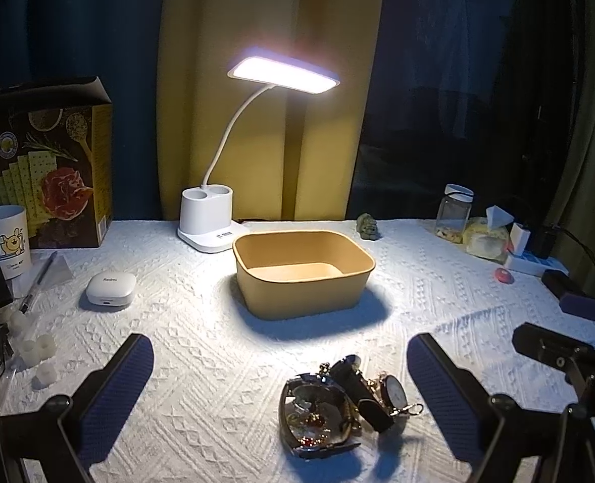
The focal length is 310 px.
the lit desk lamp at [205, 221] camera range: 46.9 cm
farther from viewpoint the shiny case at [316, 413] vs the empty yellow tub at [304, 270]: the empty yellow tub
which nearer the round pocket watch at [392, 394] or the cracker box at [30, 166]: the round pocket watch
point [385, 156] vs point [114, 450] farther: point [385, 156]
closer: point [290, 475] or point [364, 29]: point [290, 475]
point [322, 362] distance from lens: 28.7 cm
